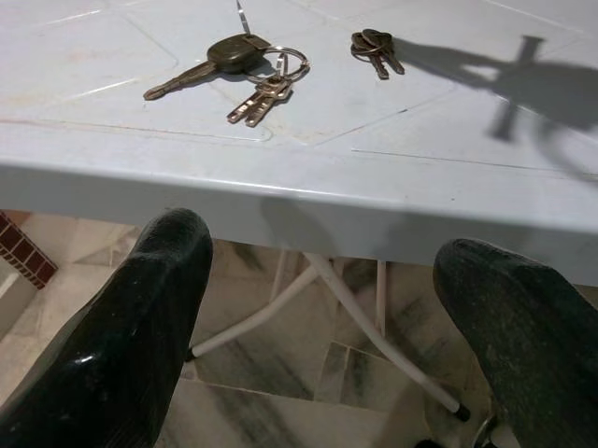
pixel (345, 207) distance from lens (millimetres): 171
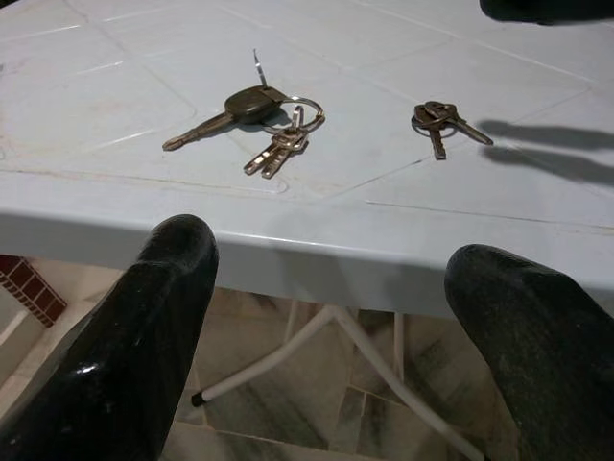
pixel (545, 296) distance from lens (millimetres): 69
